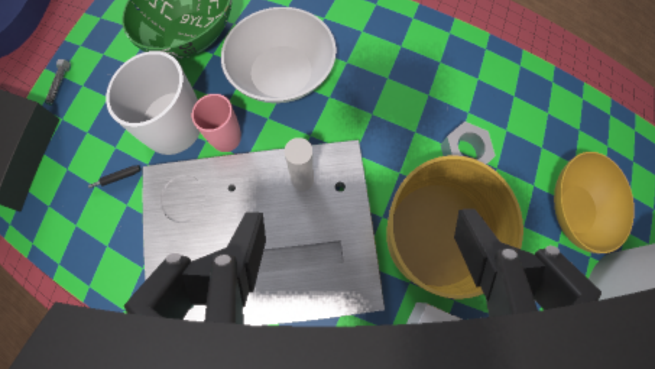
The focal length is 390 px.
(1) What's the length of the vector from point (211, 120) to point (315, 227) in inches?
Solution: 5
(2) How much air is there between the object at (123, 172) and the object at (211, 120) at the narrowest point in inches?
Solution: 3
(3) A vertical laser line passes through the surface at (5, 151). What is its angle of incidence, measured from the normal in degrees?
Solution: 1
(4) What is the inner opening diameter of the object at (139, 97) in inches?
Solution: 2
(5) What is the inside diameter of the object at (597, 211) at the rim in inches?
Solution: 3
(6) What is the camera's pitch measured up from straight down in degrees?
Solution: 15
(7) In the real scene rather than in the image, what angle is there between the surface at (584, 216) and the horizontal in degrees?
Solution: 0
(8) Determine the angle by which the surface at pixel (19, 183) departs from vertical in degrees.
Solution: 0
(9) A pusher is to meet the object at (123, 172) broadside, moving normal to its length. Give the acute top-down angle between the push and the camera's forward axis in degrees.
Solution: 19
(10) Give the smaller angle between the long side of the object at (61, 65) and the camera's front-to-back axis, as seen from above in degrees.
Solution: 3
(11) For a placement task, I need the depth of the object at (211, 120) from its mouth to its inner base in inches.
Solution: 2
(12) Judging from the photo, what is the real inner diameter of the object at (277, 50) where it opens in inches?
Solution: 4
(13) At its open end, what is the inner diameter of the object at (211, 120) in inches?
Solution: 1
